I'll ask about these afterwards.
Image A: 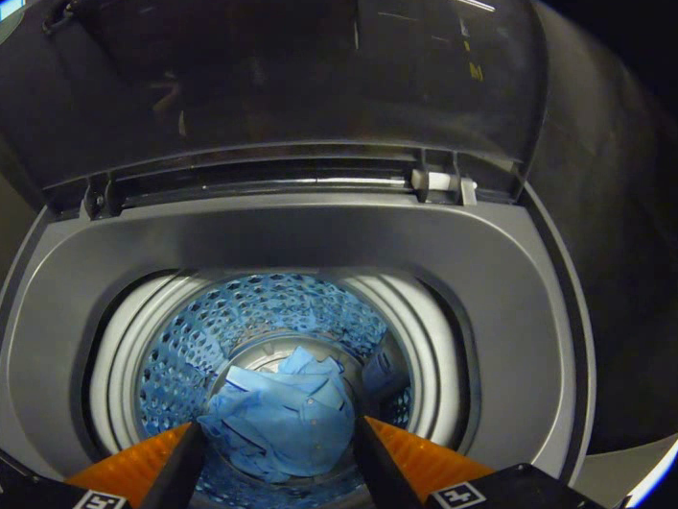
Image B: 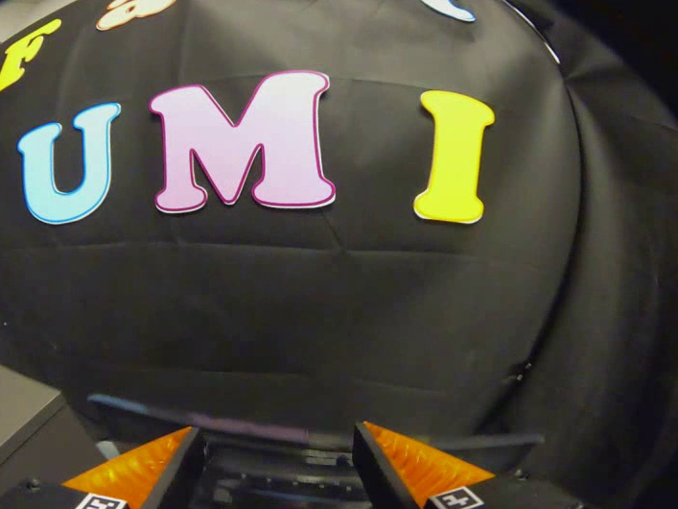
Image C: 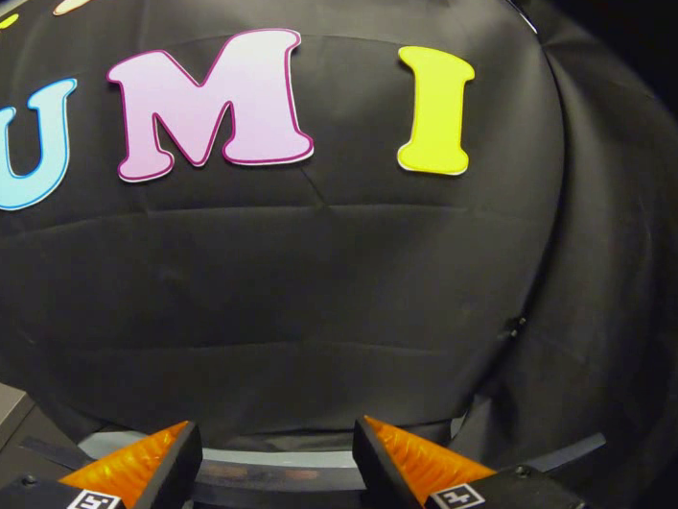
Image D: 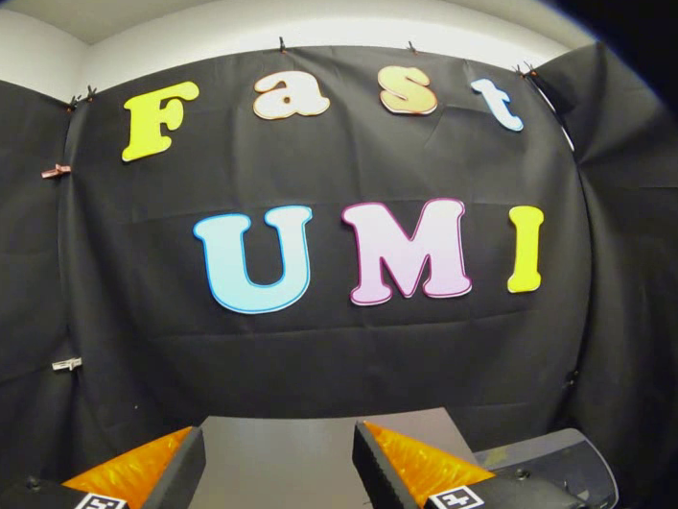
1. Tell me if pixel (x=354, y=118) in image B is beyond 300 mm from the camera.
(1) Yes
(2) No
1
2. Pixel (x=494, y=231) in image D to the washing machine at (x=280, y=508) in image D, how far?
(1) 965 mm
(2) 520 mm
1
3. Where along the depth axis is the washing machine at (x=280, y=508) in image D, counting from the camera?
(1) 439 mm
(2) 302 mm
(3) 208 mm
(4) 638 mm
3
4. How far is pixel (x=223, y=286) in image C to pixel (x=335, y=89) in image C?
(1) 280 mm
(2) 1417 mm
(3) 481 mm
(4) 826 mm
3
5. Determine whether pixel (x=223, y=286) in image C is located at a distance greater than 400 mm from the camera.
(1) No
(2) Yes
2
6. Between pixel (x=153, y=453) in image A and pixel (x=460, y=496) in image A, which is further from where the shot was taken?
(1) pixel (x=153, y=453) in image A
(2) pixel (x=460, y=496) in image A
1
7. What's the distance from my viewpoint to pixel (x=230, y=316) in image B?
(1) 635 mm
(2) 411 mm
1
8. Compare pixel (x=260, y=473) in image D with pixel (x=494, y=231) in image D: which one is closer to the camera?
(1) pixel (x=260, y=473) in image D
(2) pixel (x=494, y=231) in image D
1
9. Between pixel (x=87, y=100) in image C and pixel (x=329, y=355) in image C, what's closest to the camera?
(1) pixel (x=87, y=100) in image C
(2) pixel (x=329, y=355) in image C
1
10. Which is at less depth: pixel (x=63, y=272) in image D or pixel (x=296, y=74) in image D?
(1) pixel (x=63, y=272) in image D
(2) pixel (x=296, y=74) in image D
1
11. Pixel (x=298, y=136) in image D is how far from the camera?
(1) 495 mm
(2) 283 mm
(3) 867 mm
3
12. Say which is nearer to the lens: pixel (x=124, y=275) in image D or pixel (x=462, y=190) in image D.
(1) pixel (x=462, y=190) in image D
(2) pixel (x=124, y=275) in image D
2
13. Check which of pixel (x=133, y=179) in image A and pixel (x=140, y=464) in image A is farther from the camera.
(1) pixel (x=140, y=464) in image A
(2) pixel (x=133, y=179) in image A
2
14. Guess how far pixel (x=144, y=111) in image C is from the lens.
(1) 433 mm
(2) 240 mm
1
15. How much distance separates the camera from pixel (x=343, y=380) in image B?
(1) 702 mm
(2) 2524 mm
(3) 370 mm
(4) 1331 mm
1
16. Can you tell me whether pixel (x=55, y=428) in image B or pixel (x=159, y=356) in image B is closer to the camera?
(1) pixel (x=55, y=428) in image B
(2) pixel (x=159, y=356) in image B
1
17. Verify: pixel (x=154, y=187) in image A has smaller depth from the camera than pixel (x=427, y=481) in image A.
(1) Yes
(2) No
2
